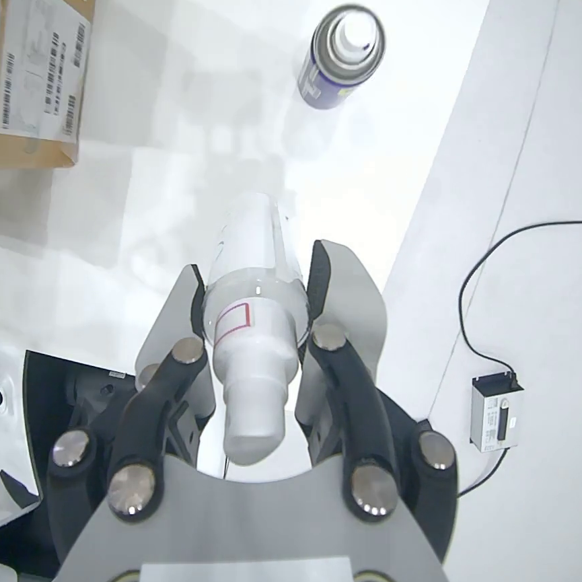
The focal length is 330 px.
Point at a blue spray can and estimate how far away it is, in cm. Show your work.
Location: (343, 58)
Edges: (309, 47), (376, 69)
Apparent span = sqrt((376 - 309)**2 + (69 - 47)**2) = 71 px
Actual span ~ 4.4 cm
Depth = focal length * actual span / apparent span = 330 * 4.4 / 71 = 20.5 cm
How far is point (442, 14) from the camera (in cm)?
27.7
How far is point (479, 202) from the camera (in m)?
0.90
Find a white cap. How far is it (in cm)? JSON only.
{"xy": [251, 309], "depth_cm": 9.5}
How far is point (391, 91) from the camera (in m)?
0.29
